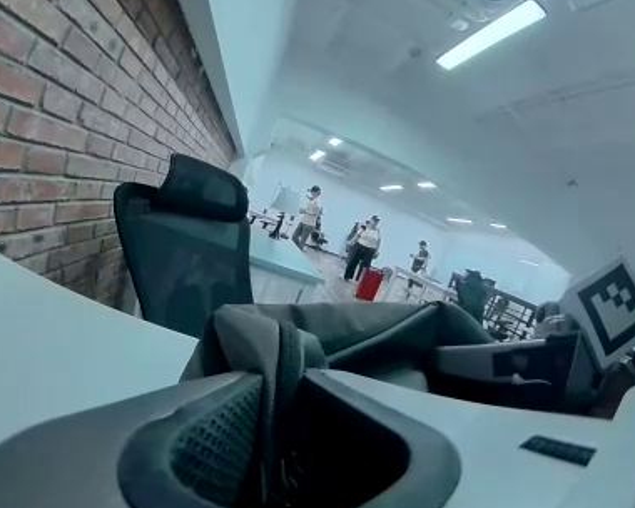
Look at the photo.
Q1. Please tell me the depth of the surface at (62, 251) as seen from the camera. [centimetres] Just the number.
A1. 43.2

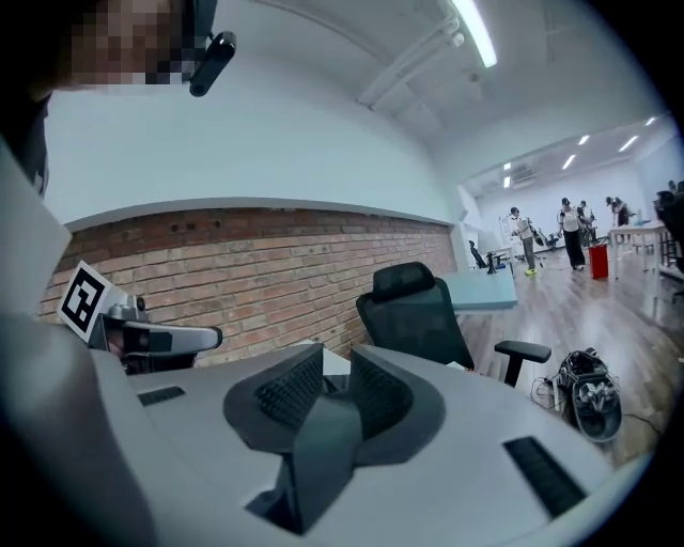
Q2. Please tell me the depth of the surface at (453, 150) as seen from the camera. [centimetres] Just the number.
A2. 192.8

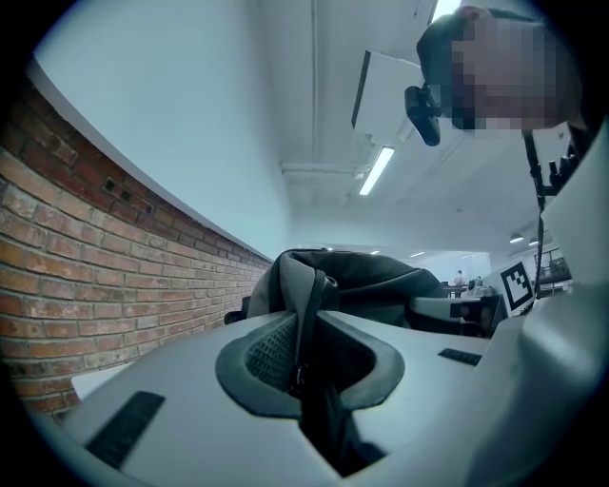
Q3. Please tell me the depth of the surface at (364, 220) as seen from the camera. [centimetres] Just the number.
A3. 341.9

